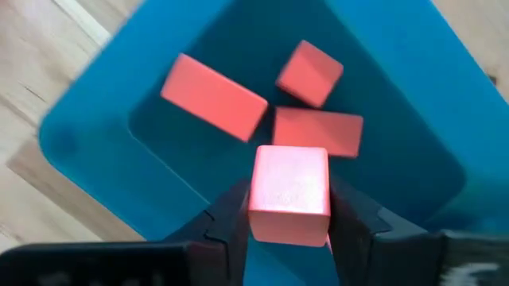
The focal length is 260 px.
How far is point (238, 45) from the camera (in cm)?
18.2
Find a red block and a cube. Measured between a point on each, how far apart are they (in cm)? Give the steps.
Red block: pixel (312, 72), depth ≈ 15.9 cm
Cube: pixel (289, 197), depth ≈ 8.9 cm
Gap in the image plane ≈ 6.6 cm
Depth gap = 15.9 - 8.9 = 7.0 cm
Straight-line distance = sqrt(gap in the image plane^2 + depth gap^2) = sqrt(6.6^2 + 7.0^2) = 9.6 cm
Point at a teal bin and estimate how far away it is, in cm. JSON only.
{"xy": [153, 161], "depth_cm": 19.7}
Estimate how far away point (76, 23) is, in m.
0.18
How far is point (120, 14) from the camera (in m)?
0.18
